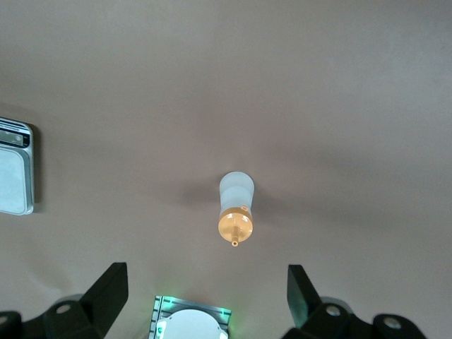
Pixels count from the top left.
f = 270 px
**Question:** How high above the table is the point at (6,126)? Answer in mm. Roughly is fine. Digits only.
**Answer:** 20

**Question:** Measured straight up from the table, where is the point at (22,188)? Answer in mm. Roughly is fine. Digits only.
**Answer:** 36

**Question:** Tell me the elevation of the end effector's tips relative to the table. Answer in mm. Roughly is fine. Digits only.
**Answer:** 387

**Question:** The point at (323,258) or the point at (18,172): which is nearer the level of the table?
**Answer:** point at (323,258)

